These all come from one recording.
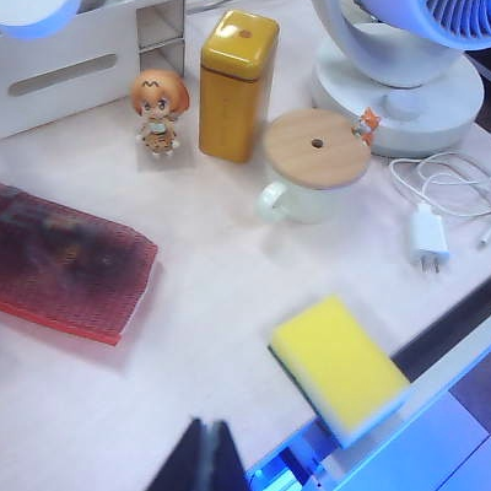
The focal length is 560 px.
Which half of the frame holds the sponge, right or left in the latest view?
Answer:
right
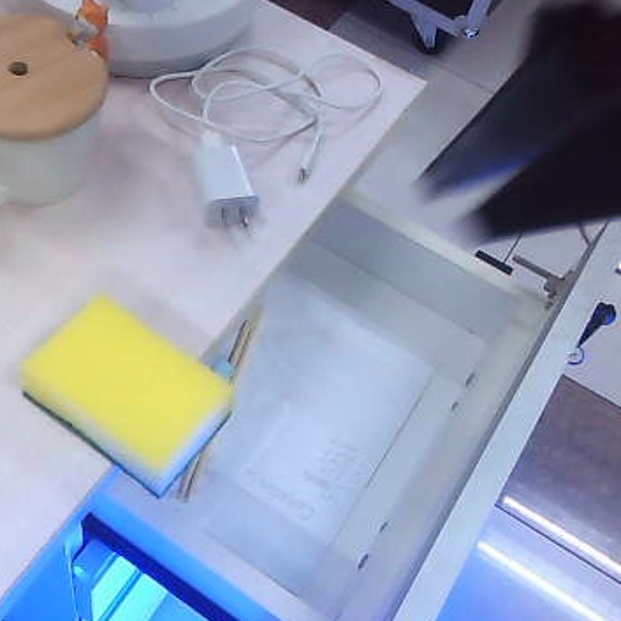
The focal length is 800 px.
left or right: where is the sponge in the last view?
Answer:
left
